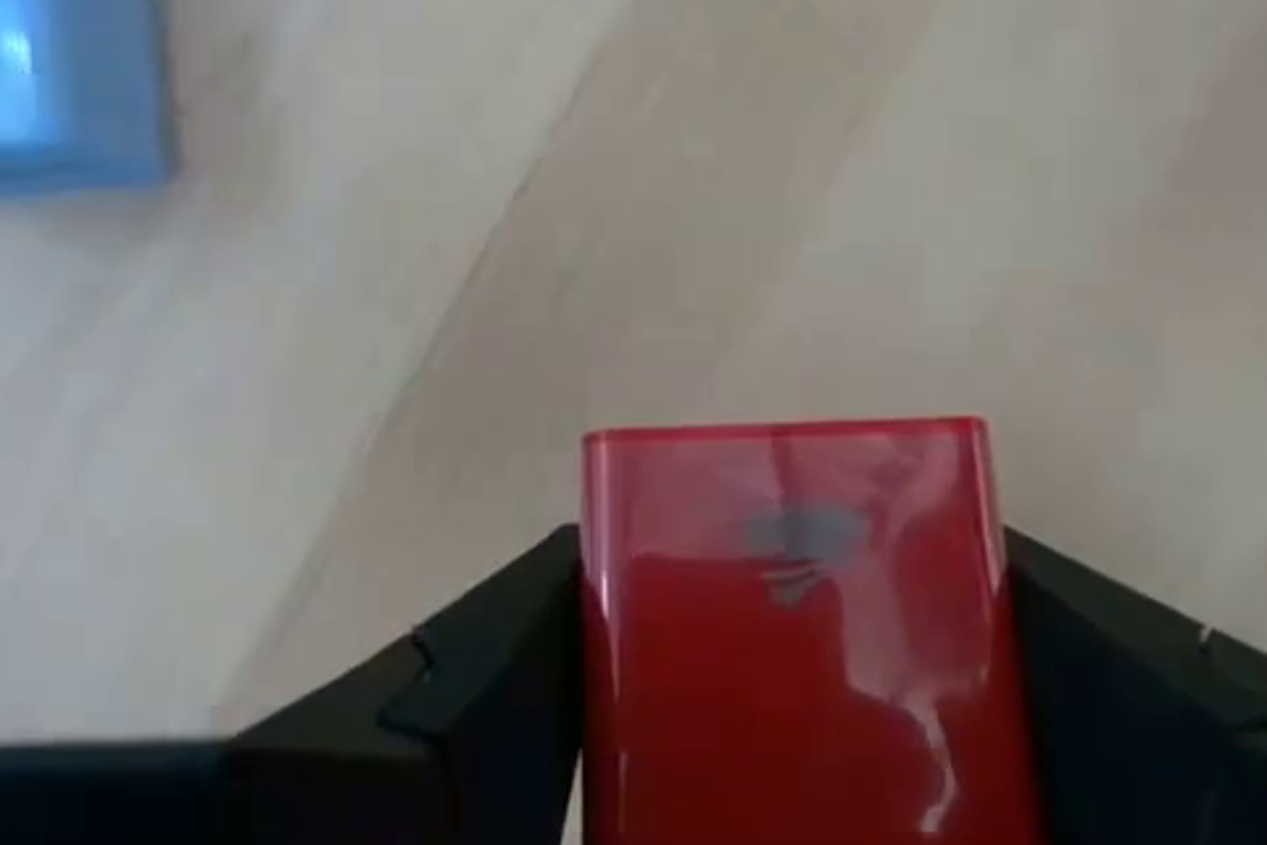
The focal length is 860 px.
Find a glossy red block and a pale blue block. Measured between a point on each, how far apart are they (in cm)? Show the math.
Glossy red block: at (807, 764), depth ~ 7.8 cm
Pale blue block: at (17, 27), depth ~ 12.9 cm
Gap across the image ~ 14.6 cm
Depth gap = 12.9 - 7.8 = 5.1 cm
Straight-line distance = sqrt(gap across the image**2 + depth gap**2) = sqrt(14.6**2 + 5.1**2) = 15.5 cm
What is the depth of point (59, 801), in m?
0.04
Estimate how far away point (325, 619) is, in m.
0.15
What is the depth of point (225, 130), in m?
0.15
